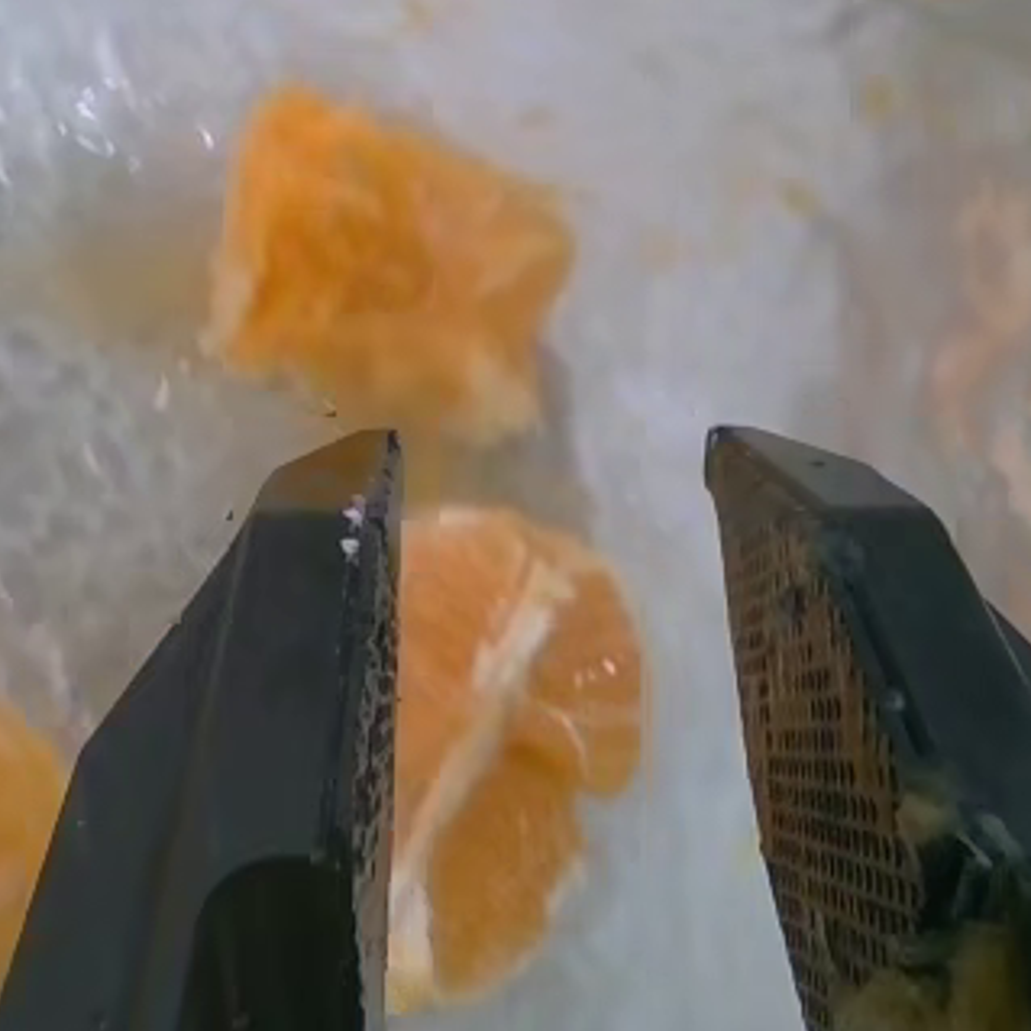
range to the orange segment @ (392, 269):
16.3 cm.
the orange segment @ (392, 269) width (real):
4.4 cm.
